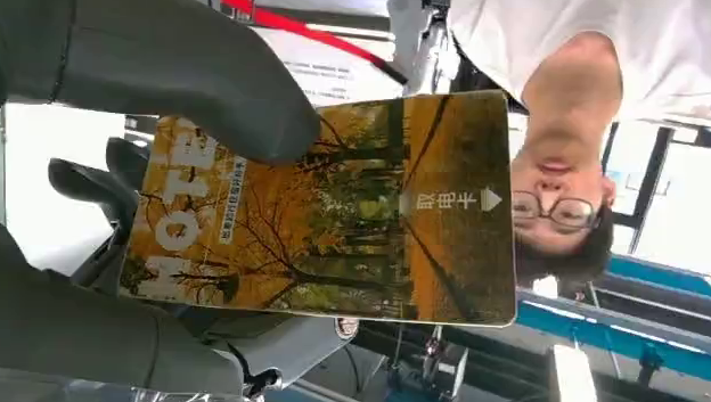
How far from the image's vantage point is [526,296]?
451.1cm

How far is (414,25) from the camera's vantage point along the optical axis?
329.3 centimetres

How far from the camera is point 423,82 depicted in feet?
5.91

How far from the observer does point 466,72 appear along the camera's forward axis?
1890 millimetres
